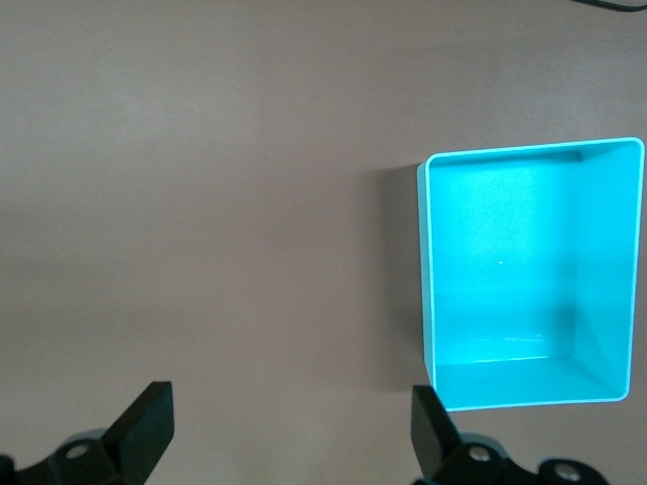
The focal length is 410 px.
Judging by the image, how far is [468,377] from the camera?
53.0 centimetres

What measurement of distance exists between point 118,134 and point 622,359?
664 mm

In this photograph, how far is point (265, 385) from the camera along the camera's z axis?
582 mm

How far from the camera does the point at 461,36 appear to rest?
1.568 ft

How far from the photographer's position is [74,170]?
0.53 m

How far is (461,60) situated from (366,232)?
23.7cm

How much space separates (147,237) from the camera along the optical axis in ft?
1.78

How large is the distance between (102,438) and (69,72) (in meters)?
0.53

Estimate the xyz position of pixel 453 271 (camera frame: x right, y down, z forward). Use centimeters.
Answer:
(17.2, 3.8, 54.0)

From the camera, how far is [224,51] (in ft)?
1.60

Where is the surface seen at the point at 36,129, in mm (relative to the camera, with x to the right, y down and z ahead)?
(-368, -145, 516)

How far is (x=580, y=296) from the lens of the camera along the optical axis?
536 millimetres

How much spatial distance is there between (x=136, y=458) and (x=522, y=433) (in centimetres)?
61.9

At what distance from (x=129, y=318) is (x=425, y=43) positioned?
0.53 m

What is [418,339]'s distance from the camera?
1.845ft

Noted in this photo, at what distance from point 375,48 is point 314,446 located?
552 mm

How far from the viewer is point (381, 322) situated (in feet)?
1.83

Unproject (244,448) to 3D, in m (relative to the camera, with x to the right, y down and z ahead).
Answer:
(-0.119, 0.310, 0.606)

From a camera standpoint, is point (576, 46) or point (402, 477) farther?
point (402, 477)
